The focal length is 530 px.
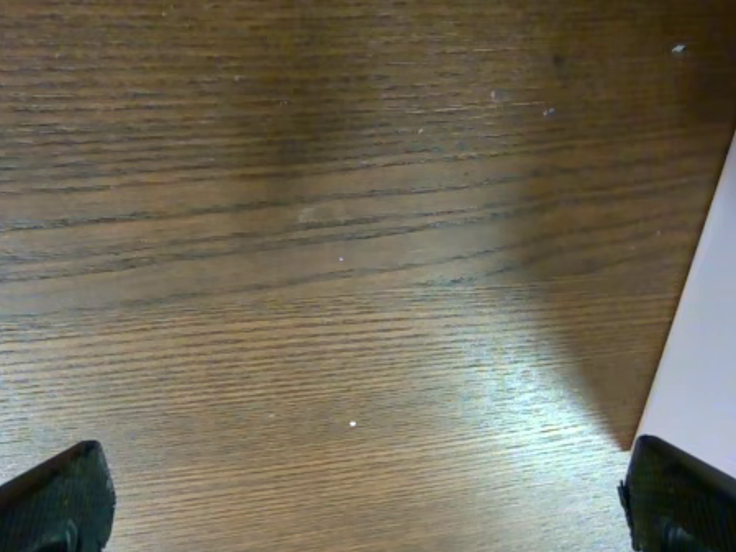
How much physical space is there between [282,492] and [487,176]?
0.368 feet

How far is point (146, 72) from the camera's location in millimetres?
110

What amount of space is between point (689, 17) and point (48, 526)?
6.63 inches

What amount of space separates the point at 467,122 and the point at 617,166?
0.045 meters

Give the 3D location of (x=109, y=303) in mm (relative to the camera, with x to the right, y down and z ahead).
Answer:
(-62, 7, 129)

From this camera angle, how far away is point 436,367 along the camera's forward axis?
0.513 feet

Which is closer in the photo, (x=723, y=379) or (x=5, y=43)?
(x=5, y=43)

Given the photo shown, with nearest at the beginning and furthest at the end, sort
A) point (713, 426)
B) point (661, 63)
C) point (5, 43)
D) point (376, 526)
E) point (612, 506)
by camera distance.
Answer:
1. point (5, 43)
2. point (661, 63)
3. point (713, 426)
4. point (376, 526)
5. point (612, 506)

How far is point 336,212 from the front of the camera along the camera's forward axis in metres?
0.131

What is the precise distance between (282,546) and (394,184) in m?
0.124

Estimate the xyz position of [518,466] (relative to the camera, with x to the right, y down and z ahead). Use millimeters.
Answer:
(52, 65, 181)

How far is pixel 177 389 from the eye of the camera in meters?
0.142

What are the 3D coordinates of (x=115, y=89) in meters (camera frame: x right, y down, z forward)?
(-0.052, -0.039, 0.110)

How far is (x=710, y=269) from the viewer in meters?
0.155

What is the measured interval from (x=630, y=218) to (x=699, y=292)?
0.117 ft

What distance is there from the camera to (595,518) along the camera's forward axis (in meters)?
0.202

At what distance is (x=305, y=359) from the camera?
0.146 meters

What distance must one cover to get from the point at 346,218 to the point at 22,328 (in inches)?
3.22

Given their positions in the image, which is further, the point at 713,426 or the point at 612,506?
the point at 612,506

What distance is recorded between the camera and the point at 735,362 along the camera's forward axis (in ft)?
0.474

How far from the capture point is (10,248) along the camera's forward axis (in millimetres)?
119

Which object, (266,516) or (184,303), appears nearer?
(184,303)

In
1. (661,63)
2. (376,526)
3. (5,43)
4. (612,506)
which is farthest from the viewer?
(612,506)
